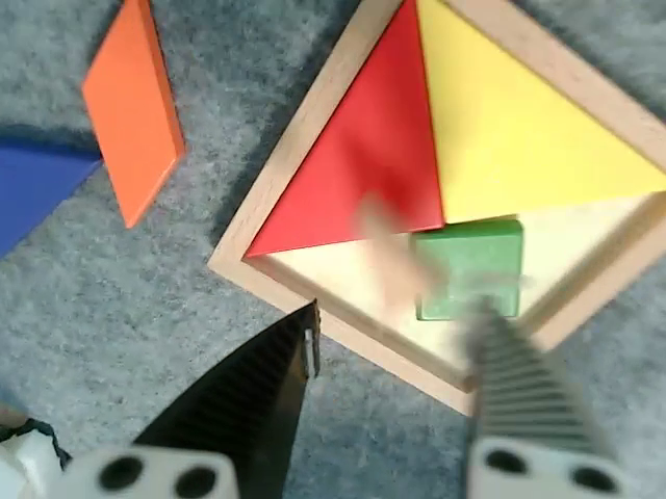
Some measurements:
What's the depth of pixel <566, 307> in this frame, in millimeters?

About 168 mm.

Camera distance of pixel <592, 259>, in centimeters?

About 16 cm.

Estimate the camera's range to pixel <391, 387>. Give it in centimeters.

About 20 cm.

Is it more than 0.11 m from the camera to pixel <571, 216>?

Yes.

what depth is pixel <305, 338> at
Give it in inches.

About 5 in.

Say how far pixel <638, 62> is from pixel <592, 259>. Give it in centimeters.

About 6 cm.

